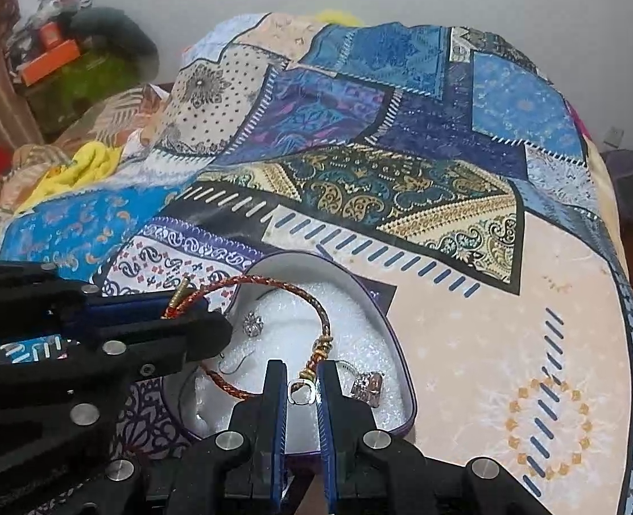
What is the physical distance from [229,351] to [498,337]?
13.9 centimetres

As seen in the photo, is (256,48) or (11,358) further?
(256,48)

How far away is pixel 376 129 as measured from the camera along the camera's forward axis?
1.393 feet

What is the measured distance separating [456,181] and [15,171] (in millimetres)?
1099

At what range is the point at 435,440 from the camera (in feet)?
0.44

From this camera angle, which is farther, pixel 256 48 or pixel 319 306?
pixel 256 48

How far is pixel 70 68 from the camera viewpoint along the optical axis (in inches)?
42.53

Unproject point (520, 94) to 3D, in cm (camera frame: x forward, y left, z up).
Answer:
(47.2, -34.3, 27.9)

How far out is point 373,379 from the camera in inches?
5.12

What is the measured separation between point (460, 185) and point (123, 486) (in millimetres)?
260

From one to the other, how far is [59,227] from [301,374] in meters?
0.26

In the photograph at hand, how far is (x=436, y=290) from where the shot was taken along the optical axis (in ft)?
0.62

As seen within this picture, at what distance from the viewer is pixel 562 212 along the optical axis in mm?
246

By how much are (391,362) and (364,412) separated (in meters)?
0.04

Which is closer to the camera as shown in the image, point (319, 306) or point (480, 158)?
point (319, 306)

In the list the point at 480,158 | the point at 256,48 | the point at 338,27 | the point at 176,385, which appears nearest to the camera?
the point at 176,385

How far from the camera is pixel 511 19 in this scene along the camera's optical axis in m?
0.91

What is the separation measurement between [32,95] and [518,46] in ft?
6.91

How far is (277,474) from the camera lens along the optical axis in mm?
67

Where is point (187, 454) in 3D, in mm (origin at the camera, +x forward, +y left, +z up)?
(67, 29, -44)

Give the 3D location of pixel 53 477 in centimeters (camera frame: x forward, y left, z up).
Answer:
(4.8, 5.6, -4.6)

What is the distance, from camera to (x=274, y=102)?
0.50 metres

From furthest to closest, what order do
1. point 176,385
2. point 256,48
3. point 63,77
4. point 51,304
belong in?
point 63,77 → point 256,48 → point 176,385 → point 51,304
